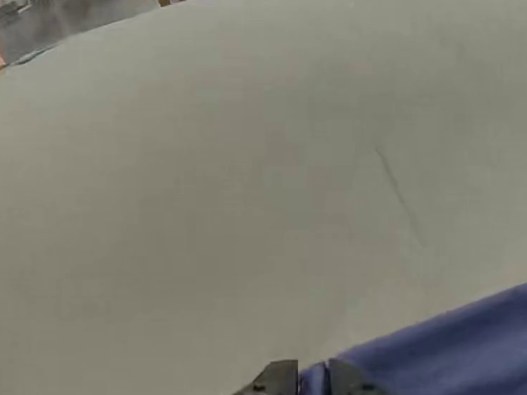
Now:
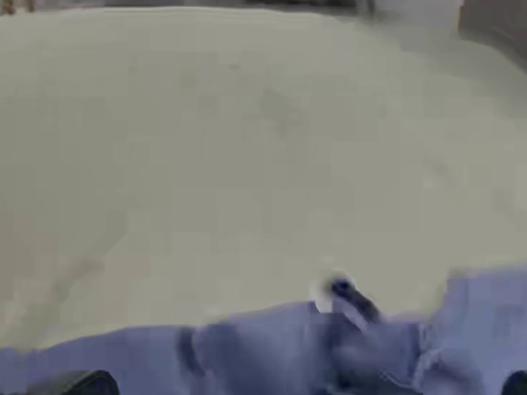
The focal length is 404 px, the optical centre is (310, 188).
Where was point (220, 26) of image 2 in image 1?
out of view
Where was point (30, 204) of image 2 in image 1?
[497, 291]
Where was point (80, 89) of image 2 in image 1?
[397, 78]
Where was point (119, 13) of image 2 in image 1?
out of view
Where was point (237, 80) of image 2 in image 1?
out of view
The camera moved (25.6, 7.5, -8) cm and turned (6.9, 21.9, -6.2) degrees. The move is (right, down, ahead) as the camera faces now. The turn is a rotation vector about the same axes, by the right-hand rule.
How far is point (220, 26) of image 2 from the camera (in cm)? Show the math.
Match in image 1: out of view, so can't triangulate
Depth by eye: about 84.4 cm
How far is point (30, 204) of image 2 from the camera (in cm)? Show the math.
Match in image 1: (497, 291)
Lens distortion: too large to triangulate
Depth by eye: about 29.6 cm
